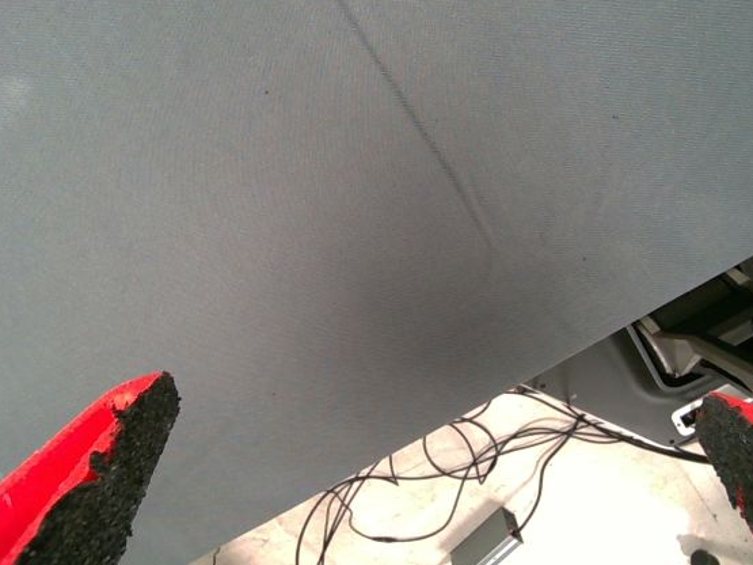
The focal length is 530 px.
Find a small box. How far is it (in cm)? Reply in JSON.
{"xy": [489, 545], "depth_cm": 135.2}
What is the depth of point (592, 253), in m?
0.237
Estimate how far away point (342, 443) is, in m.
0.265
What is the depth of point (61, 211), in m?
0.224
